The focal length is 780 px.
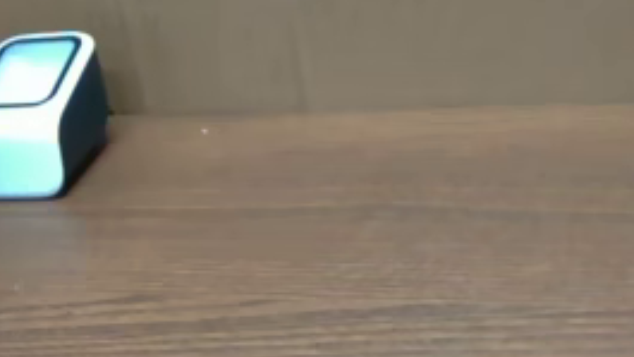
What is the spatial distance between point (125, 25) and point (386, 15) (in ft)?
0.734

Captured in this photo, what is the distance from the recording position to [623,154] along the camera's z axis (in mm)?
527

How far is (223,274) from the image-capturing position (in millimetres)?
455

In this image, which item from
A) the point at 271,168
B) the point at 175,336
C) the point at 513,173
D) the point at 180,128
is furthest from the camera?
the point at 180,128

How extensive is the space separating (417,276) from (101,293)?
0.182m

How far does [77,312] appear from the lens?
1.434 ft

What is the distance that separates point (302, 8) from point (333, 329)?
305 millimetres

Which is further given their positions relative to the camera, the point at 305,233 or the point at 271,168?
the point at 271,168

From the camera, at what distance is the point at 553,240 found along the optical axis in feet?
1.467

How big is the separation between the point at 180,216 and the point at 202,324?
4.82 inches

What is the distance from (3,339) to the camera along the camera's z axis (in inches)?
16.63

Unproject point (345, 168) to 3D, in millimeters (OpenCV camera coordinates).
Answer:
(21, -7, 555)

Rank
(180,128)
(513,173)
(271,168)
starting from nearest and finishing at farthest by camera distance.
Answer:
(513,173)
(271,168)
(180,128)

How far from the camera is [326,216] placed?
500 millimetres

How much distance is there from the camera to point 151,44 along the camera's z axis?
26.00 inches

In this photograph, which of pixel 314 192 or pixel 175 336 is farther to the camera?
pixel 314 192

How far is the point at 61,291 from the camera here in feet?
1.505

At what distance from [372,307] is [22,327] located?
0.636 feet

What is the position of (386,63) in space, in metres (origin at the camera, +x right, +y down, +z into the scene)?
(0.056, -0.093, 0.624)

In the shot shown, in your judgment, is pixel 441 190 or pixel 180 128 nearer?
pixel 441 190

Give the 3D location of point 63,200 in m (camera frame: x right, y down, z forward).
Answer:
(-0.184, 0.015, 0.564)

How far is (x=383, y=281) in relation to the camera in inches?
16.93

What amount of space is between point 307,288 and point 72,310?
0.134 metres
